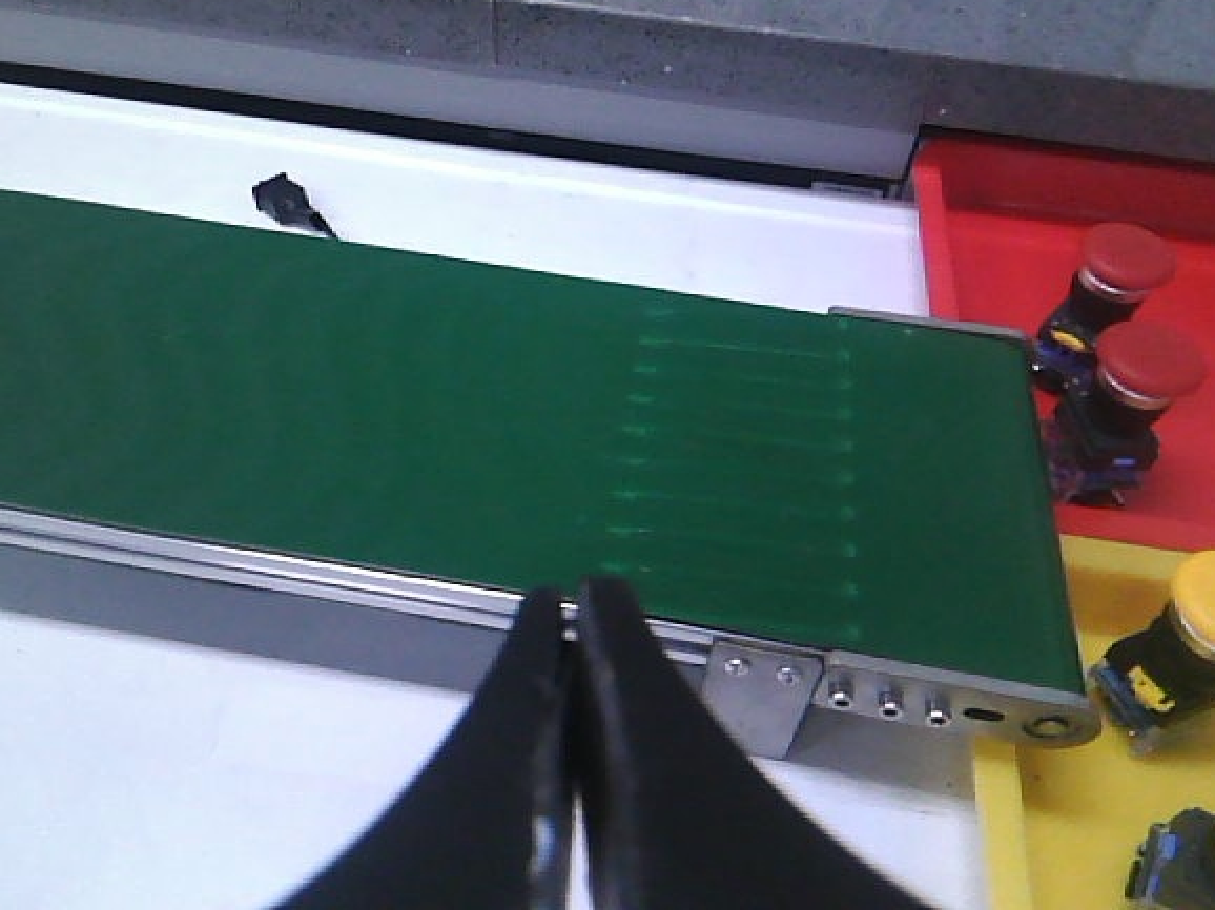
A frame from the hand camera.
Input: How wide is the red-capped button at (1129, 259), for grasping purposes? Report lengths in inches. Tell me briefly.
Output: I'd put it at 1.4 inches.
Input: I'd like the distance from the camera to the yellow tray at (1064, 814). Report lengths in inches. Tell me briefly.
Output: Close to 13.6 inches.
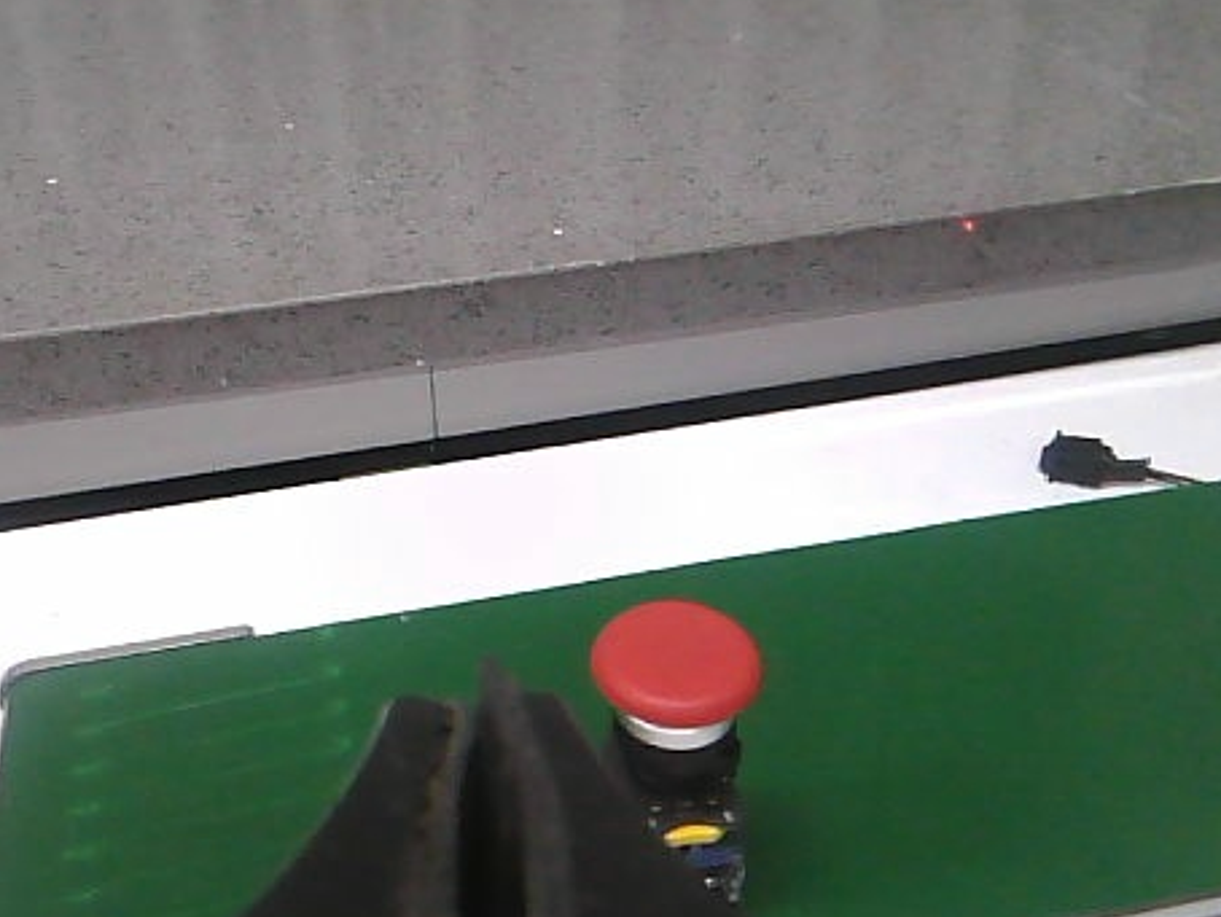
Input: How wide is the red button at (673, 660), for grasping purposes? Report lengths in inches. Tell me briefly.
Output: I'd put it at 1.5 inches.
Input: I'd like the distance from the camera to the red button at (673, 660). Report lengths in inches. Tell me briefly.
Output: Close to 12.2 inches.
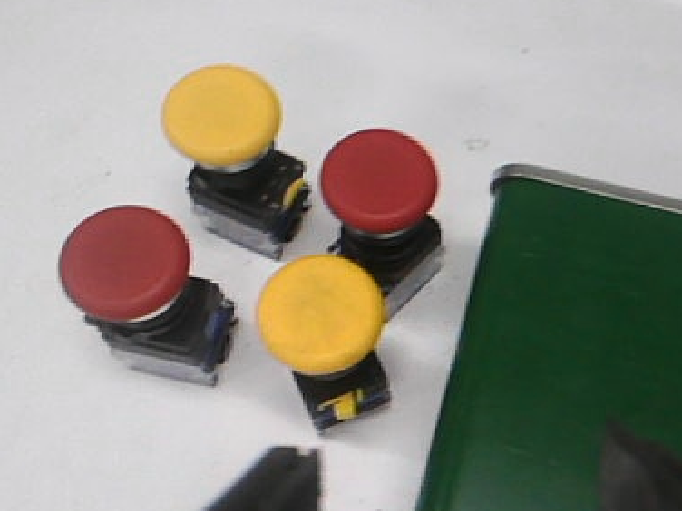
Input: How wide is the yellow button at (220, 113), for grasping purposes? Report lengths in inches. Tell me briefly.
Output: I'd put it at 1.5 inches.
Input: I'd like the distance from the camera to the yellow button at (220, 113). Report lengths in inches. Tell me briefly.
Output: Close to 11.5 inches.
